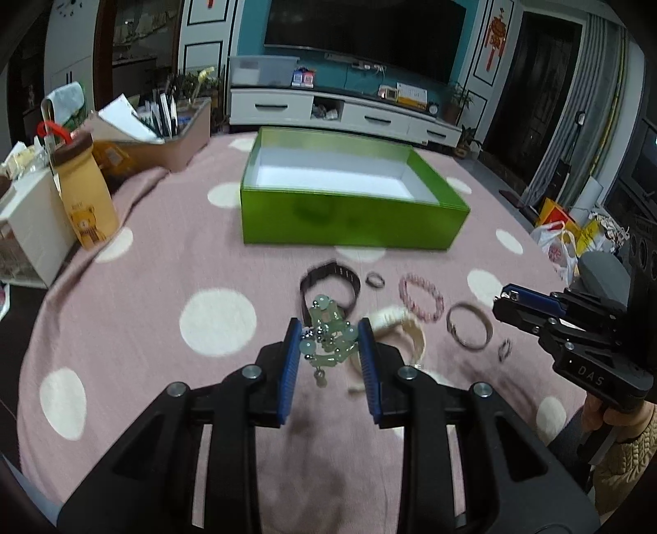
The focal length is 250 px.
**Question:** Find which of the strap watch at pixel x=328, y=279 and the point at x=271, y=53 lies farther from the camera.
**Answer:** the point at x=271, y=53

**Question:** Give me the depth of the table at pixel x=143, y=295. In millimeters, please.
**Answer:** Around 201 millimeters.

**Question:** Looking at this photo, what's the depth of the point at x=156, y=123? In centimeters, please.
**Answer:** Roughly 31.1 centimeters.

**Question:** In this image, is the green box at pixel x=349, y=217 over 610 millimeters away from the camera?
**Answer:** No.

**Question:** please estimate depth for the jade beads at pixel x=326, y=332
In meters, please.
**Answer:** Its depth is about 0.125 meters.

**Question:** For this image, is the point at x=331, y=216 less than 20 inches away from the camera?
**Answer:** Yes.

